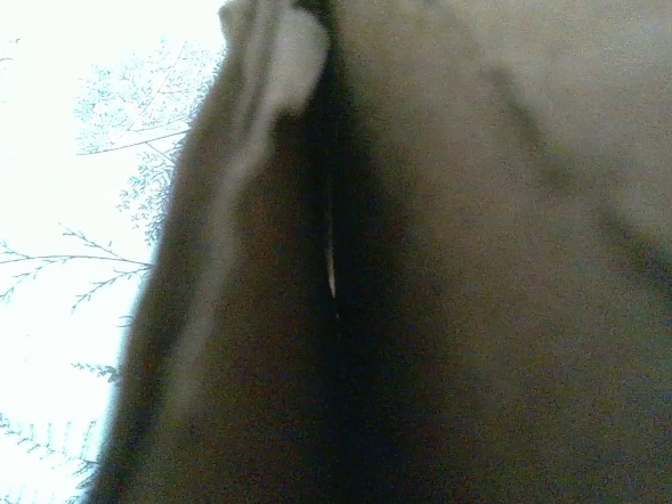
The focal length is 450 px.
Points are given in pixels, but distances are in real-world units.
**Checking: how far is the spot at pixel column 43, row 164 from the spot at pixel column 27, row 116?**
About 21 mm, straight-line.

**Does the spot at pixel column 361, row 67 appear deeper in the image than the spot at pixel column 490, row 303? Answer yes or no.**
yes

**how far is the spot at pixel column 430, row 168 from the spot at pixel column 490, row 303 in real life**
Best guess: 60 mm.

**Compute the norm of the vector from the spot at pixel column 561, row 489 to the spot at pixel column 361, row 67.**
The distance is about 182 mm.

**So how far away from us is the spot at pixel column 43, row 164 in this picture?**
The camera is 170 mm from the spot at pixel column 43, row 164.

**I'm trying to figure out if the spot at pixel column 27, row 116 or the spot at pixel column 561, row 489 is closer to the camera. Which?**
I'd say the spot at pixel column 561, row 489.

